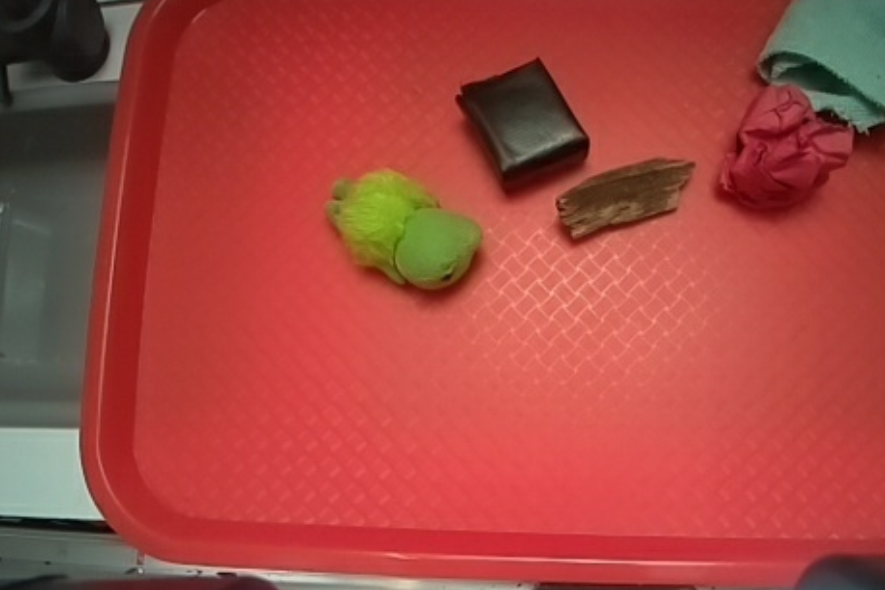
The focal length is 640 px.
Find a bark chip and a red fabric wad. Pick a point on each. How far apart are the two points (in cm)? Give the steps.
Bark chip: at (625, 195), depth ≈ 29.2 cm
Red fabric wad: at (785, 147), depth ≈ 27.0 cm
Gap in the image plane ≈ 6.8 cm
Depth gap = 29.2 - 27.0 = 2.2 cm
Total distance = √(gap in the image plane² + depth gap²) = √(6.8² + 2.2²) = 7.1 cm
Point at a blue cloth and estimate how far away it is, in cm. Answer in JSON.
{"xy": [855, 39], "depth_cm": 29.2}
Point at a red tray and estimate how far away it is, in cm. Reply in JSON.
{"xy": [511, 552], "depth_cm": 27.3}
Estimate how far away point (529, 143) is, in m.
0.280
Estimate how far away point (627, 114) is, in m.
0.302
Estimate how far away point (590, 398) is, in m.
0.289
